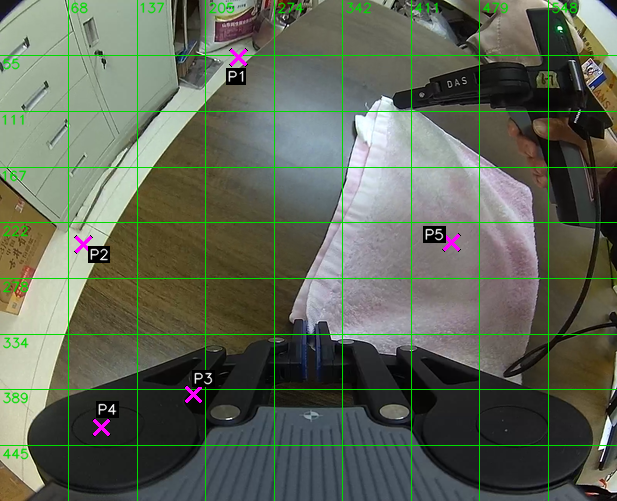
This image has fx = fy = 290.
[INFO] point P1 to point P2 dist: 117.0 cm.
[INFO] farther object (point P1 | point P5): Point P1.
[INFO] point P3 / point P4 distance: 2.8 cm.
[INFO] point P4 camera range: 4.5 cm.
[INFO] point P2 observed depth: 82.2 cm.
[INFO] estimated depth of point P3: 6.7 cm.
